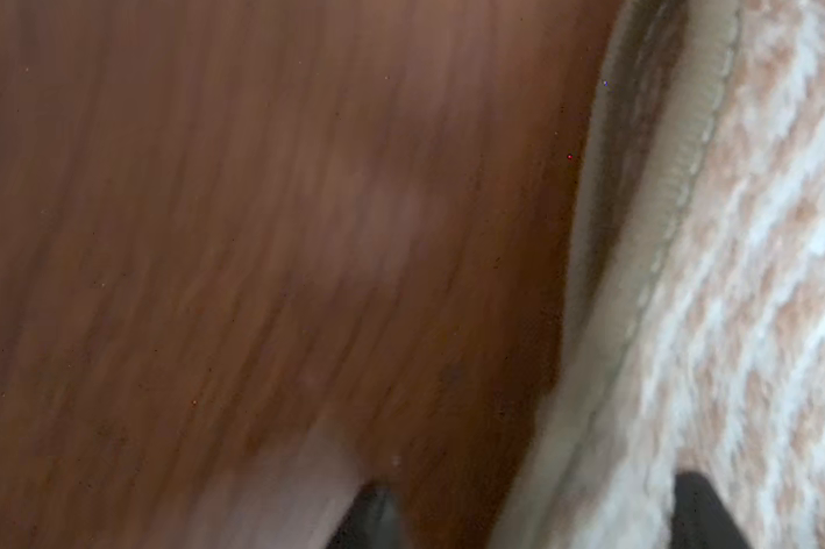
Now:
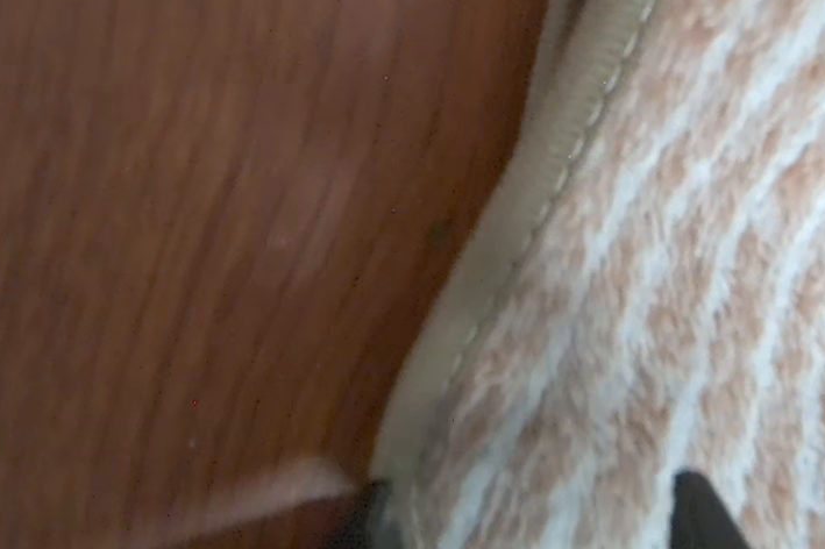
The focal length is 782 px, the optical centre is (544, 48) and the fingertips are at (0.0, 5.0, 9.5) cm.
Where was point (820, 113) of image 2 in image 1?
[807, 253]
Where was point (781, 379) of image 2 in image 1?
[780, 516]
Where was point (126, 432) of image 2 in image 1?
out of view
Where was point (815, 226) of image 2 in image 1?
[806, 365]
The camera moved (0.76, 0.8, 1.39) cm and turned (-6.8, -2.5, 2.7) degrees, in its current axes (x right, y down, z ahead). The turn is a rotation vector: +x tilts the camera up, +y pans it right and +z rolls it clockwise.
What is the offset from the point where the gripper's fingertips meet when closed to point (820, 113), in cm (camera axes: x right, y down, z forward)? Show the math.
Match in image 1: (807, 253)
Lens distortion: small, but non-square pixels can throw off triangulation
Estimated depth: about 11.4 cm
Right of the camera = (x - centre x) * depth / focal length = (820 - 544) * 11.4 / 782 = 4.0 cm
Down from the camera = (y - centre y) * depth / focal length = (113 - 48) * 11.4 / 782 = 0.9 cm
Offset = (right, down, depth) - fingertips = (4.0, 0.9, 11.4) - (0.0, 5.0, 9.5) = (4.0, -4.1, 1.9) cm
Between the fingers? no
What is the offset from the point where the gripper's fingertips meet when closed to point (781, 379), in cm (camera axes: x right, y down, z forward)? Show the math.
Match in image 1: (780, 516)
Lens distortion: small, but non-square pixels can throw off triangulation
Estimated depth: about 11.9 cm
Right of the camera: about 3.6 cm
Down from the camera: about 4.7 cm
Offset = (right, down, depth) - fingertips = (3.6, 4.7, 11.9) - (0.0, 5.0, 9.5) = (3.6, -0.3, 2.4) cm
Between the fingers? no
